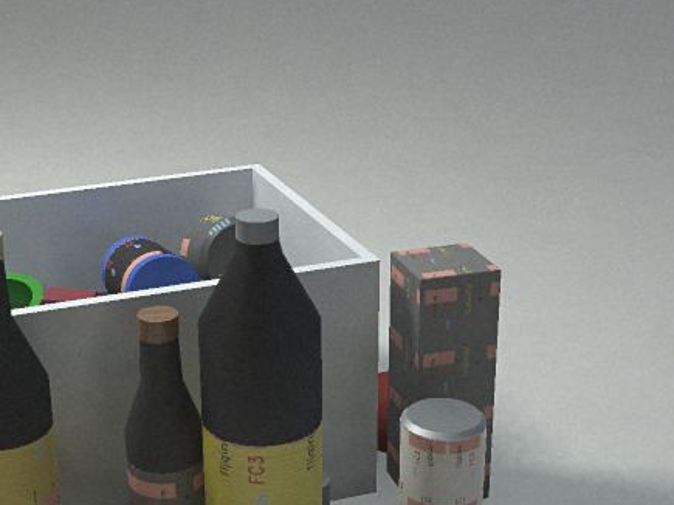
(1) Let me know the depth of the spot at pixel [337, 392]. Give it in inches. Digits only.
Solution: 41.2
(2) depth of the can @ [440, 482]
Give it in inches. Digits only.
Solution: 37.9
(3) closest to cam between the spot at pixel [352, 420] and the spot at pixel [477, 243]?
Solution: spot at pixel [352, 420]
